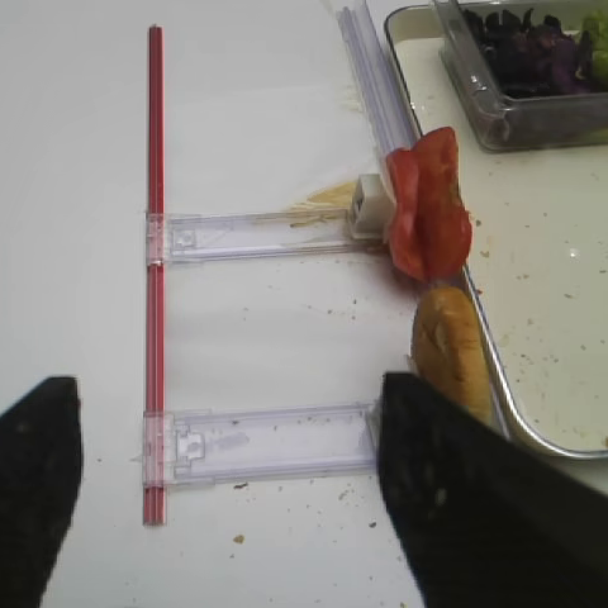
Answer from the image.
the tray at (550, 256) forward separation from fingertips along the gripper's axis:
26.5 centimeters.
the tray at (550, 256) left/right of gripper:
Right.
